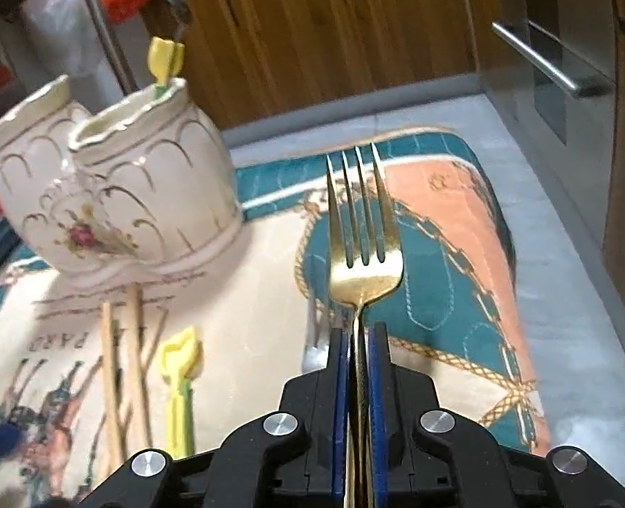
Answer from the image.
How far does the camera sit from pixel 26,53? Around 0.856 metres.
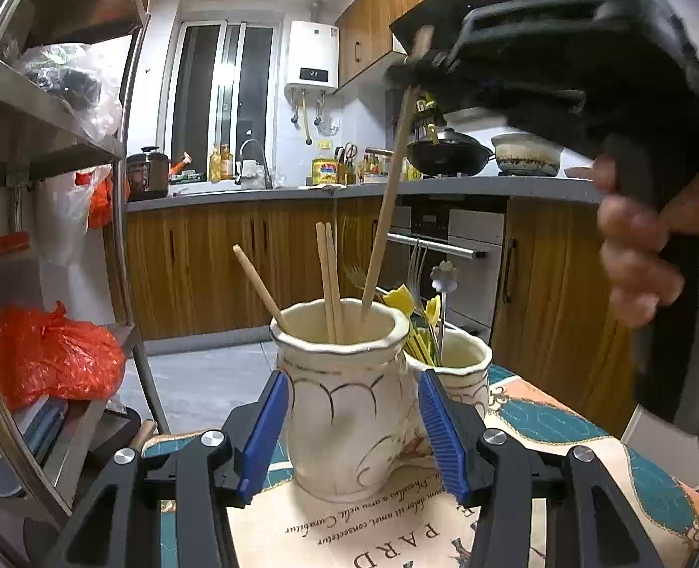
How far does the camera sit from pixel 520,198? Around 0.593 metres.
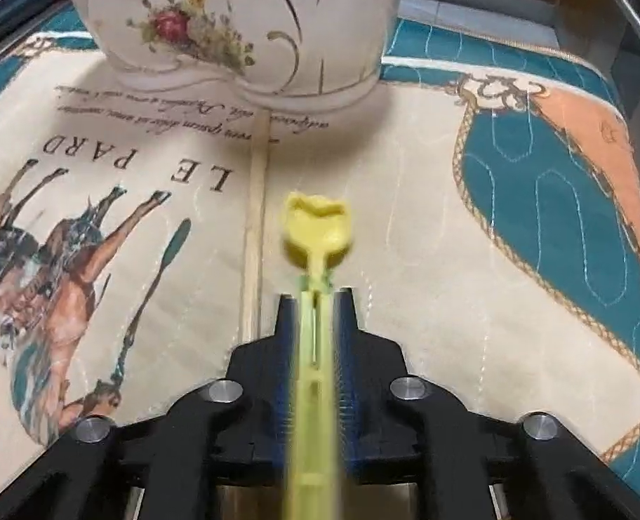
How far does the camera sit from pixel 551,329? Around 0.127 metres.
